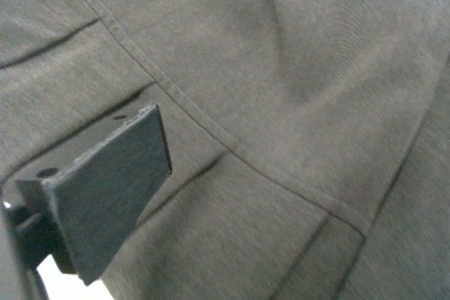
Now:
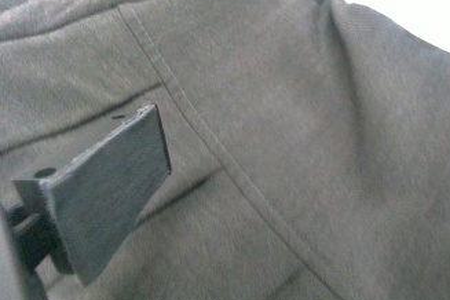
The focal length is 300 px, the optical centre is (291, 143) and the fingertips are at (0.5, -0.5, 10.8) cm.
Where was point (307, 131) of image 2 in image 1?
[236, 50]
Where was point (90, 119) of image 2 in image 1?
[36, 53]
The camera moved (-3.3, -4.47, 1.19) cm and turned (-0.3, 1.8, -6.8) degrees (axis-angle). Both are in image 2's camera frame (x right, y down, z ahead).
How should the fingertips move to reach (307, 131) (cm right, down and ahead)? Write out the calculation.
Same point in image 1: (236, 50)
Lens distortion: small
Without the rotation = (236, 50) rotated by (0.3, -1.8, 6.8) degrees = (238, 41)
Disparity in y = 41 - 131 = -90 px
Pixels from centre = 41 - 143 = -102 px
Depth = (focal length * move down - pixels from centre * move ahead) / disparity = (300 * (-4.47) - (-102) * 1.19) / (-90) = (-1341 - (-121.38)) / (-90) = -1219.62 / (-90) = 13.6 cm
Right of the camera = (x - centre x) * depth / focal length = (307 - 291) * 13.6 / 300 = 0.7 cm
Down from the camera = (y - centre y) * depth / focal length = (131 - 143) * 13.6 / 300 = -0.5 cm
From the fingertips = (right, down, depth) - fingertips = (0.7, -0.5, 13.6) - (0.5, -0.5, 10.8) = (0.2, 0.0, 2.8) cm
Would closing now pinch that exact spot? no
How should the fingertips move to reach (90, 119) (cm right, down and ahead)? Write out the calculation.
Same point in image 1: (36, 53)
Lens distortion: small
Without the rotation = (36, 53) rotated by (0.3, -1.8, 6.8) degrees = (32, 18)
Disparity in y = 18 - 119 = -101 px
Pixels from centre = 18 - 143 = -125 px
Depth = (focal length * move down - pixels from centre * move ahead) / disparity = (300 * (-4.47) - (-125) * 1.19) / (-101) = (-1341 - (-148.75)) / (-101) = -1192.25 / (-101) = 11.8 cm
Right of the camera = (x - centre x) * depth / focal length = (90 - 291) * 11.8 / 300 = -7.9 cm
Down from the camera = (y - centre y) * depth / focal length = (119 - 143) * 11.8 / 300 = -0.9 cm
From the fingertips = (right, down, depth) - fingertips = (-7.9, -0.9, 11.8) - (0.5, -0.5, 10.8) = (-8.4, -0.4, 1.0) cm
Would closing now pinch that exact spot? no
